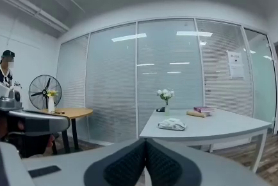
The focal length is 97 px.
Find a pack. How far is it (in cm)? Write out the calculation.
Position in the image: (170, 125)
Edges: (158, 124), (184, 124)
Apparent span = 184 - 158 = 26 px
True span ~ 18.6 cm
Depth = focal length * true span / apparent span = 97 * 18.6 / 26 = 69.4 cm
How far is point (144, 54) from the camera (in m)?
1.639
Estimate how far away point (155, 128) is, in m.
0.684
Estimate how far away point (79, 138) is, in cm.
188.4
